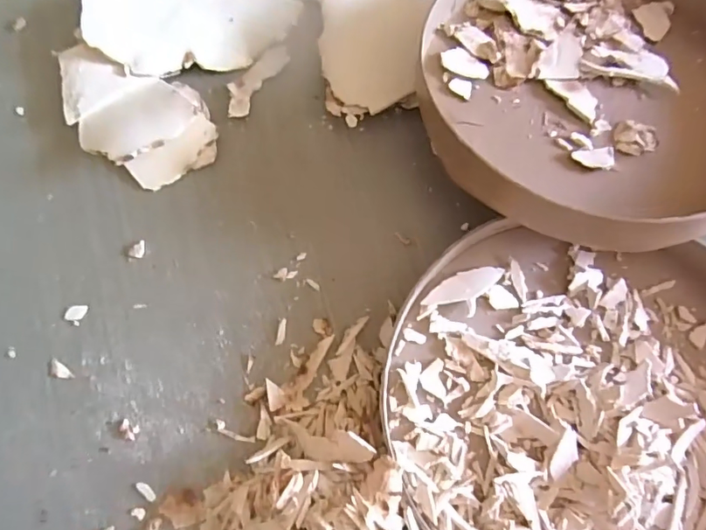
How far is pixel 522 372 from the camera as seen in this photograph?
366 millimetres

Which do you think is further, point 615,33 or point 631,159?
point 615,33

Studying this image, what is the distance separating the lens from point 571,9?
0.466 metres

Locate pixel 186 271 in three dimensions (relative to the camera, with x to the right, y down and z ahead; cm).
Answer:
(-14.0, 0.8, 43.6)

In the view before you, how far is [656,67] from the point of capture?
421 mm

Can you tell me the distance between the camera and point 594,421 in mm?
344

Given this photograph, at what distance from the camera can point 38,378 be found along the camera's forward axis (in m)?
0.417

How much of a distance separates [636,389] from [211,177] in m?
0.397

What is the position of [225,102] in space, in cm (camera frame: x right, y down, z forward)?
(-11.3, -14.5, 47.6)

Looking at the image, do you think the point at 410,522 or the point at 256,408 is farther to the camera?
the point at 256,408

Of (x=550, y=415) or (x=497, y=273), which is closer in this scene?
(x=550, y=415)

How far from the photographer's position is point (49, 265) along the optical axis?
17.62 inches

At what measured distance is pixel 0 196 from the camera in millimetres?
469

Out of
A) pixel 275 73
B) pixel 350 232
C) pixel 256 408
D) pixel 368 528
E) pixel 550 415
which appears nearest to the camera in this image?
pixel 368 528

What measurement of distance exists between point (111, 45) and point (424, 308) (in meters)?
0.361

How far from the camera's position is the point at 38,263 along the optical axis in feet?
1.470

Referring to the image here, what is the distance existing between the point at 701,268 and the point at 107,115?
51.9cm

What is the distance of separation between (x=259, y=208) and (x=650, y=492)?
387mm

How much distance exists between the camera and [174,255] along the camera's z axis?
440mm

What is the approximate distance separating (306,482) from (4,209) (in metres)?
0.355

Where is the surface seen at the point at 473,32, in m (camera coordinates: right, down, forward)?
(0.109, -0.204, 0.446)

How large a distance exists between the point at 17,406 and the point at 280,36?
0.394 meters

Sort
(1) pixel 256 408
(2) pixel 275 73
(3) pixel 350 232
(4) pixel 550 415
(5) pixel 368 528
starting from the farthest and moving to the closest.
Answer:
(2) pixel 275 73 → (3) pixel 350 232 → (1) pixel 256 408 → (4) pixel 550 415 → (5) pixel 368 528
